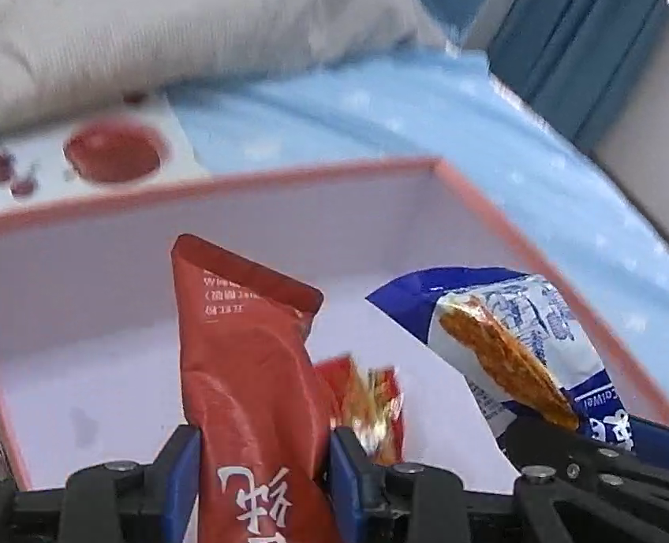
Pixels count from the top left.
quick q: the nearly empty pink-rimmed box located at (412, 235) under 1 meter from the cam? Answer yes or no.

Yes.

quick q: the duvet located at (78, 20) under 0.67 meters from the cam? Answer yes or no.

Yes.

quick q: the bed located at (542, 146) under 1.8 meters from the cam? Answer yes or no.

Yes.

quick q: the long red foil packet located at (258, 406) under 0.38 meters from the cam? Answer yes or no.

Yes.

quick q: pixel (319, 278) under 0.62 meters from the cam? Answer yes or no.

Yes.

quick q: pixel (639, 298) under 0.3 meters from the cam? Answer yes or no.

No.

